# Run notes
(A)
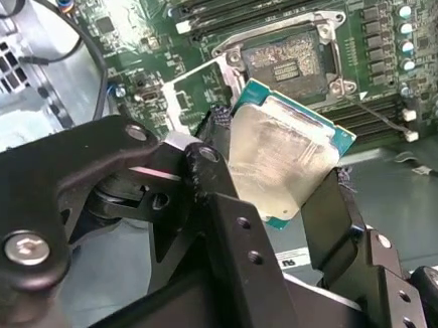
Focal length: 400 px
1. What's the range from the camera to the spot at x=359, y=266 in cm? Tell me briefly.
Close to 10.6 centimetres.
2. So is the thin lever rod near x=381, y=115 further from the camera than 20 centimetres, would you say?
Yes.
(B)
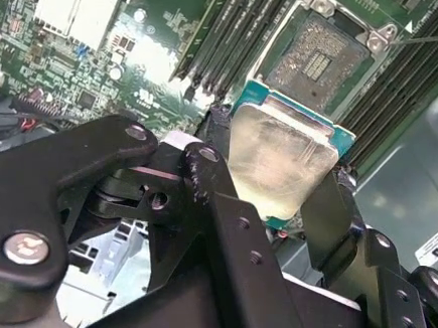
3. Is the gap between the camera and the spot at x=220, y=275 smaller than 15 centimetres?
Yes.
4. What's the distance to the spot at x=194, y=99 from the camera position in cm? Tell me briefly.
Estimated at 30.2 centimetres.
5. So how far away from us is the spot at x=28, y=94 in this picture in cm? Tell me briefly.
I'd estimate 31.3 centimetres.
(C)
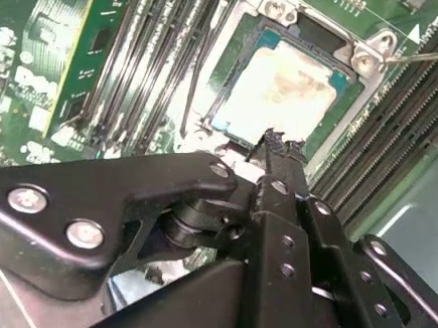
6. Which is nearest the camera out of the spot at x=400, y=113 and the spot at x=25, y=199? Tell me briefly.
I'd say the spot at x=25, y=199.
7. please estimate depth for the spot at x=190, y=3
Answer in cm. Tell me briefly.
I'd say 17.3 centimetres.
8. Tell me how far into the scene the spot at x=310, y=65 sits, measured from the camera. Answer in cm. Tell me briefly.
17.6 centimetres.
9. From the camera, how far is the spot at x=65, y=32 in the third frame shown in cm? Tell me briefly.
Depth: 18.4 centimetres.
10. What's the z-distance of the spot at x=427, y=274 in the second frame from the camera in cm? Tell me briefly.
Depth: 10.7 centimetres.
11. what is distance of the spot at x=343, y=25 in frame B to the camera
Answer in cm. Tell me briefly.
Somewhere near 26.7 centimetres.
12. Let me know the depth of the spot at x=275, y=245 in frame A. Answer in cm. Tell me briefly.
Roughly 29.2 centimetres.
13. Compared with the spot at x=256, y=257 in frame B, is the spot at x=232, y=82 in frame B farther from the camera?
Yes.
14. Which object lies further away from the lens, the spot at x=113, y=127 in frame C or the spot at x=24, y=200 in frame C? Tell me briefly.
My answer is the spot at x=113, y=127 in frame C.
